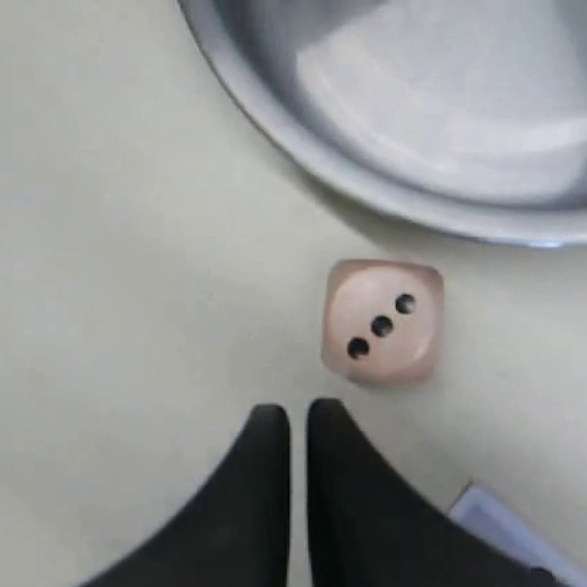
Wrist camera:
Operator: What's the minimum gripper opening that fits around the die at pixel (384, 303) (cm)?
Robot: 2.9 centimeters.
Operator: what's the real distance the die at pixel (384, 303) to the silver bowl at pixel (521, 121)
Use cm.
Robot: 6.8 centimeters.
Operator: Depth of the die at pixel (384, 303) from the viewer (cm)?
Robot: 16.7 centimeters.
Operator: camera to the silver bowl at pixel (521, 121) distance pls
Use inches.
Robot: 7.4 inches.
